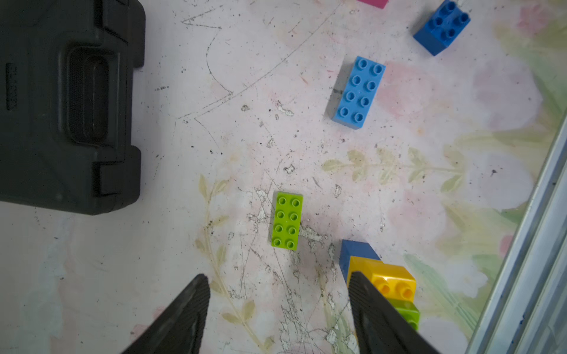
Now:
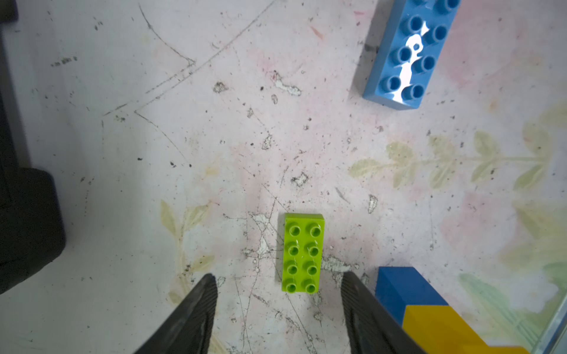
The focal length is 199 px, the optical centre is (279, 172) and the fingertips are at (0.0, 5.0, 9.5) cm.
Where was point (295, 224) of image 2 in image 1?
[283, 196]
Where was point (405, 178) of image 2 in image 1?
[360, 175]
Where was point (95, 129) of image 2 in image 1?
[170, 126]
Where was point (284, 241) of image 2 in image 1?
[275, 210]
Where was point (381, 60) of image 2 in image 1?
[340, 98]
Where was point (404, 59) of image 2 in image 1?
[350, 98]
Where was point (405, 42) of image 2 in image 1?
[351, 89]
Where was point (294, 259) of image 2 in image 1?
[280, 222]
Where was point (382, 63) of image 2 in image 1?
[340, 100]
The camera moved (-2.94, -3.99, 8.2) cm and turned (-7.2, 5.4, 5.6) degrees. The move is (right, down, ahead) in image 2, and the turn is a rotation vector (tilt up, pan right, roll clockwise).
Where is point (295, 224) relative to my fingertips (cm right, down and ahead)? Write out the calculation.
Same point in image 1: (283, 196)
Lens distortion: small
With the camera's turn undone = (283, 196) rotated by (7.2, -5.4, -5.6) degrees = (265, 171)
Disparity in y = 171 - 224 = -53 px
Pixels from centre = 171 - 172 = -1 px
Depth = (focal length × move down - pixels from centre × move ahead) / disparity = (199 × (-3.99) - (-1) × 8.2) / (-53) = (-794.01 - (-8.2)) / (-53) = -785.81 / (-53) = 14.8 cm
Right of the camera ≈ 1.2 cm
Down from the camera ≈ 3.6 cm
Offset = (right, down, depth) - fingertips = (1.2, 3.6, 14.8) - (0.0, 5.0, 9.5) = (1.2, -1.4, 5.3) cm
Between the fingers? no
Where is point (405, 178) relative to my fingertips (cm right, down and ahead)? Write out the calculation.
Same point in image 1: (360, 175)
Lens distortion: small
With the camera's turn undone = (360, 175) rotated by (7.2, -5.4, -5.6) degrees = (338, 143)
Disparity in x = 338 - 405 = -67 px
Pixels from centre = 338 - 279 = 59 px
Depth = (focal length × move right - pixels from centre × move ahead) / disparity = (199 × (-2.94) - 59 × 8.2) / (-67) = (-585.06 - 483.8) / (-67) = -1068.86 / (-67) = 16.0 cm
Right of the camera = (x - centre x) × depth / focal length = (405 - 279) × 16.0 / 199 = 10.1 cm
Down from the camera = (y - centre y) × depth / focal length = (178 - 172) × 16.0 / 199 = 0.5 cm
Offset = (right, down, depth) - fingertips = (10.1, 0.5, 16.0) - (0.0, 5.0, 9.5) = (10.1, -4.5, 6.5) cm
Between the fingers? no
